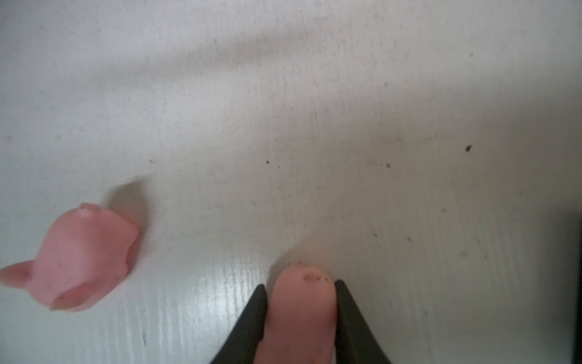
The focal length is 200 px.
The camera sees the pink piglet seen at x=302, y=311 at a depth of 7.7 cm.
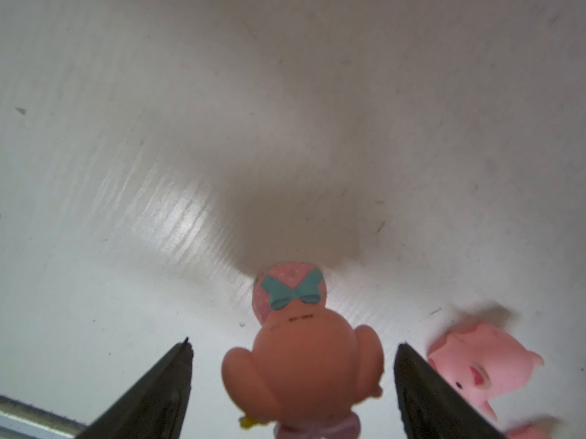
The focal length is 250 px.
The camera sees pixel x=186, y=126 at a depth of 9.9 cm.
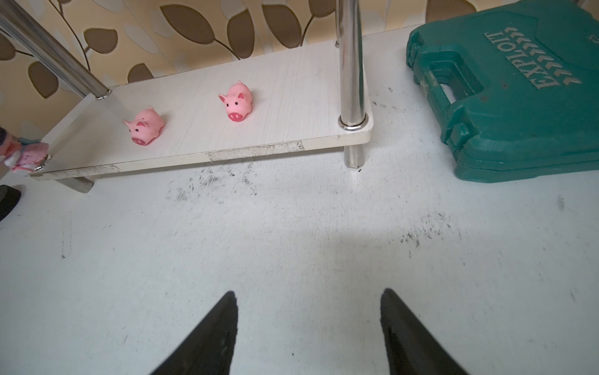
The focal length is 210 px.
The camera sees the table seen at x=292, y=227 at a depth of 25.1 cm.
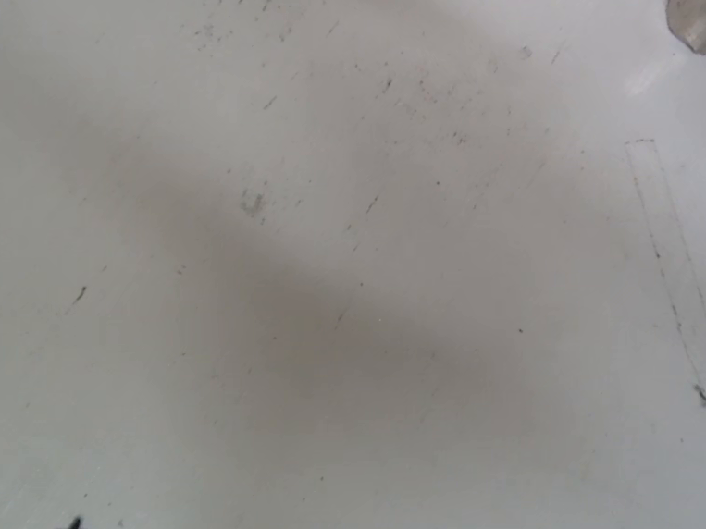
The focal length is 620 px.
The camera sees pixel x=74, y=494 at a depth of 17.8 cm.
